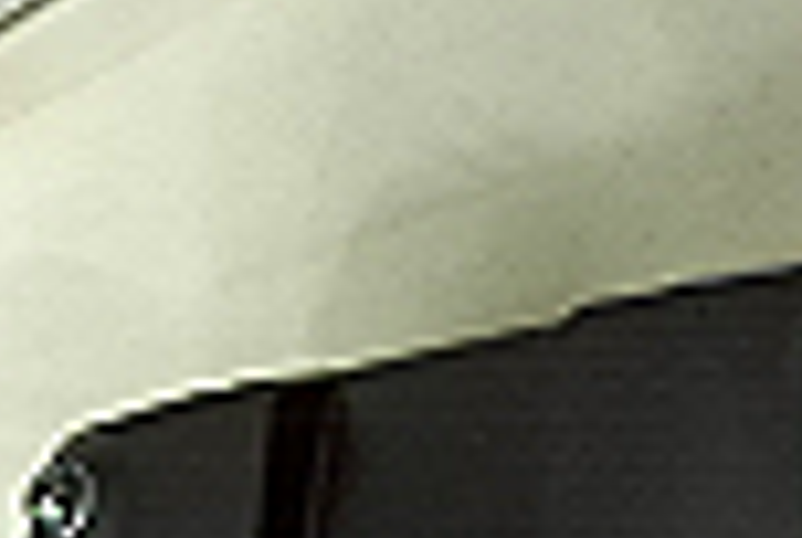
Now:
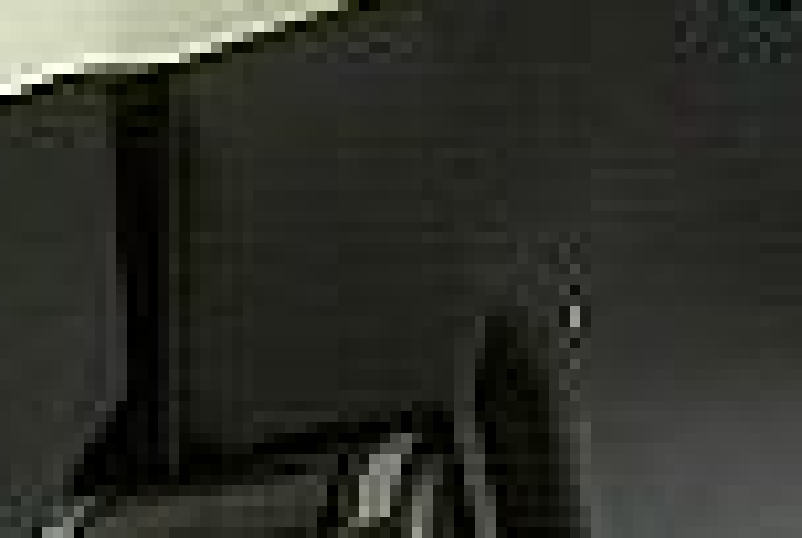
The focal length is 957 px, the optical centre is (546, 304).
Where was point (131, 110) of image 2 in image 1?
[302, 411]
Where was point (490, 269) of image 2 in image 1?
out of view
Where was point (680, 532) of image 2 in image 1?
out of view
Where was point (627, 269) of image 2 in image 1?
out of view
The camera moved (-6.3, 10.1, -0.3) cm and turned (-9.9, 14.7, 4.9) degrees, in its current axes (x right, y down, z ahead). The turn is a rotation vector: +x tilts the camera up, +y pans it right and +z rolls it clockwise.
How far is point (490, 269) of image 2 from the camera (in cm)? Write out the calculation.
In image 1: out of view, so can't triangulate
Estimated depth ≈ 43.0 cm
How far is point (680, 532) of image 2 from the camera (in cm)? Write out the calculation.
In image 1: out of view, so can't triangulate
Estimated depth ≈ 39.4 cm
